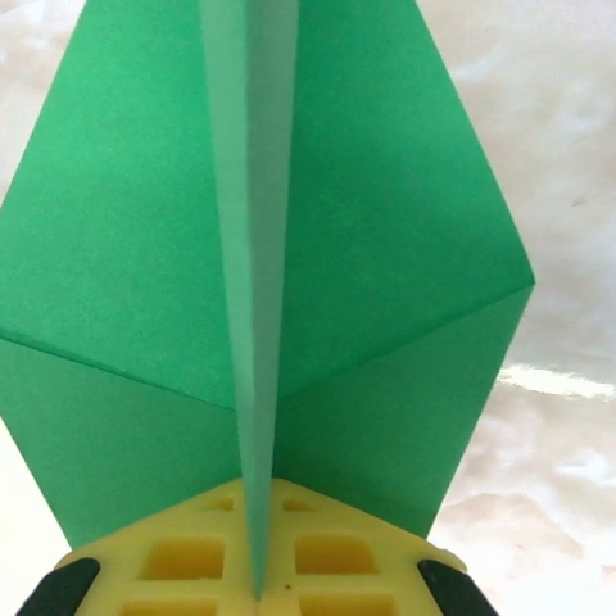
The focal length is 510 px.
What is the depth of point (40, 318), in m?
0.09
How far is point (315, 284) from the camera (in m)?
0.09
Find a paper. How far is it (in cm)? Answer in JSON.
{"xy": [150, 289], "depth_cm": 8.8}
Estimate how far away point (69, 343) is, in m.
0.09
